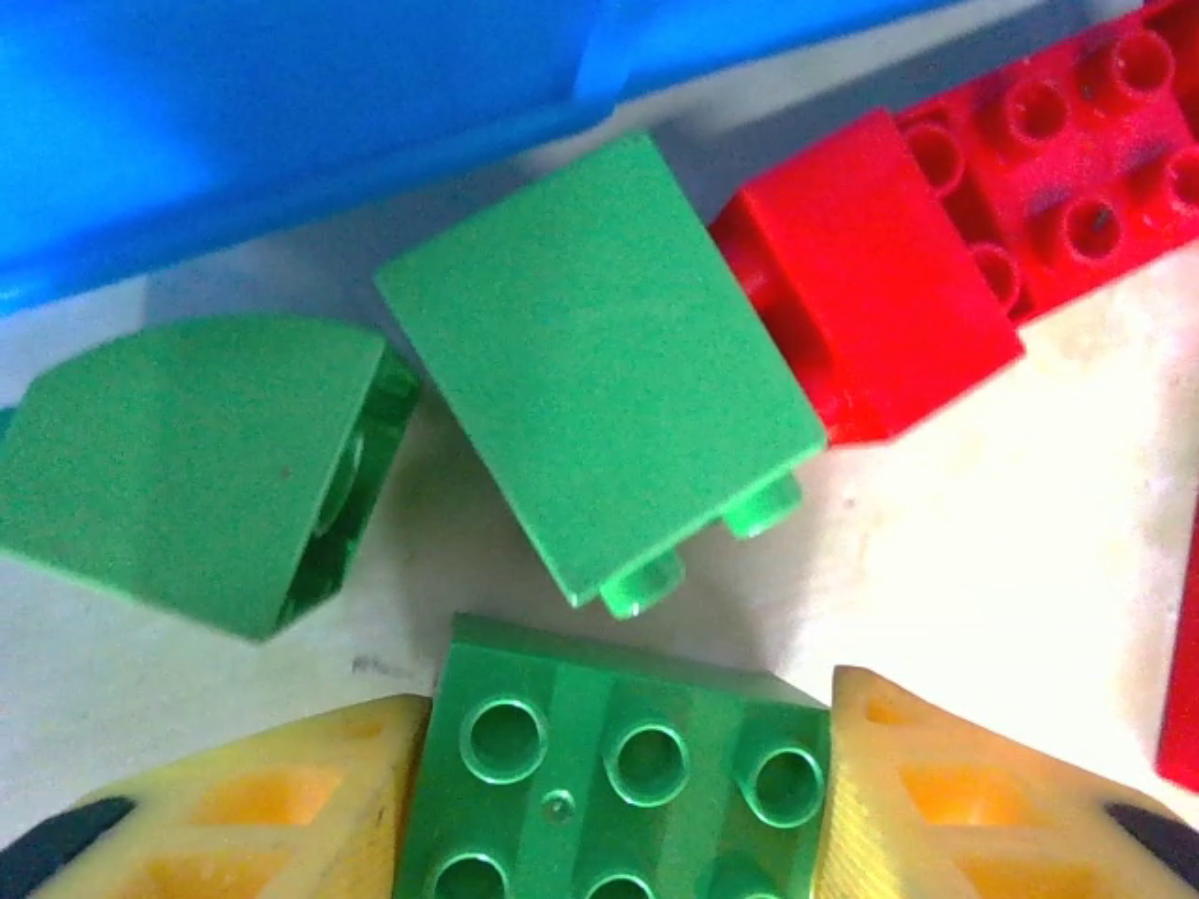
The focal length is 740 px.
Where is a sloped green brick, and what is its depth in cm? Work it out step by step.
Position in the image: (188, 469)
Edge pixels: (141, 603), (242, 314)
Apparent span = √((242 − 141)² + (603 − 314)²) = 306 px
Physical span ≈ 2.8 cm
Distance from the camera = focal length × physical span ÷ apparent span = 740 × 2.8 ÷ 306 = 6.8 cm
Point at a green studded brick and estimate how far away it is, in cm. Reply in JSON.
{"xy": [628, 796], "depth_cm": 7.6}
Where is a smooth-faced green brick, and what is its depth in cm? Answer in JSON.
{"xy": [600, 375], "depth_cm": 7.3}
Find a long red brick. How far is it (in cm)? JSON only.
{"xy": [1087, 169], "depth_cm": 9.5}
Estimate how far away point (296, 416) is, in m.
0.070
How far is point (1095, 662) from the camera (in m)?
0.113
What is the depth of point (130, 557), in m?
0.067
